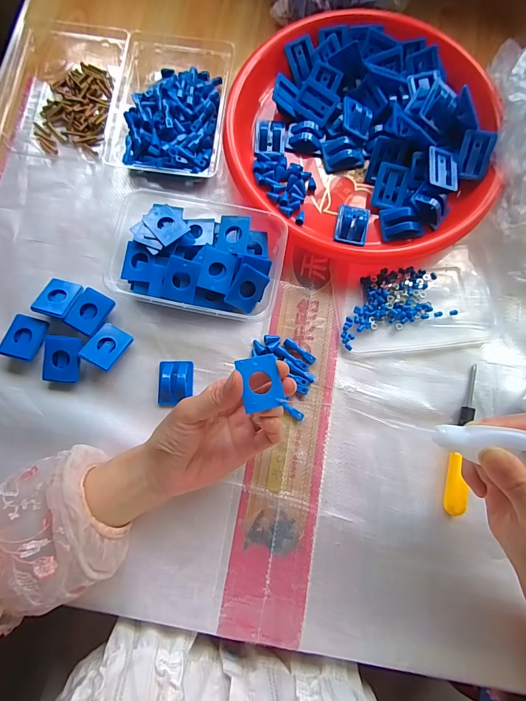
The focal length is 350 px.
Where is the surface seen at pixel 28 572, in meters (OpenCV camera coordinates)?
(-0.169, 0.160, 0.244)

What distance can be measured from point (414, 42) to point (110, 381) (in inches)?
20.18

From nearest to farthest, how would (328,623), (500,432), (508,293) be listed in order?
1. (500,432)
2. (328,623)
3. (508,293)

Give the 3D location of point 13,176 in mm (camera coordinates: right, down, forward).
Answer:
(-283, -196, 394)

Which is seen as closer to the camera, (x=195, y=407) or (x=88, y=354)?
(x=195, y=407)

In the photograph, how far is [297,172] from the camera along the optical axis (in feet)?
1.31

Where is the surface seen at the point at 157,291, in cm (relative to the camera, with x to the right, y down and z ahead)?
(-10.5, -5.8, 34.6)

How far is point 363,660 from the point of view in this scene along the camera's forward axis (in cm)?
31.2

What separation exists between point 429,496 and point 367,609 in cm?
11.8

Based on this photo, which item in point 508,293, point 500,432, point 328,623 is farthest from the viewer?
point 508,293

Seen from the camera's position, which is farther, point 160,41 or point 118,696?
point 160,41

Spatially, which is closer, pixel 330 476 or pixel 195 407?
pixel 195 407

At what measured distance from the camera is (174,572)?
0.32 meters

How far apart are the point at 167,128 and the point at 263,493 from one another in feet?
1.30

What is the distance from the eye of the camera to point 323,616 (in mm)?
315

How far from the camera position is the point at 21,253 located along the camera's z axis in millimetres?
372

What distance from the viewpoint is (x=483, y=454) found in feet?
0.76

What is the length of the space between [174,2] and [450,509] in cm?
67.3

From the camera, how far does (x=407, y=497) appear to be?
34.4cm

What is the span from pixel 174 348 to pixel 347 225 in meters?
0.23

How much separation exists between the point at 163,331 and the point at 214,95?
0.28 m

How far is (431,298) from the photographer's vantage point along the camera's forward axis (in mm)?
381

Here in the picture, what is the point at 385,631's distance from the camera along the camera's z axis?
31.9 centimetres
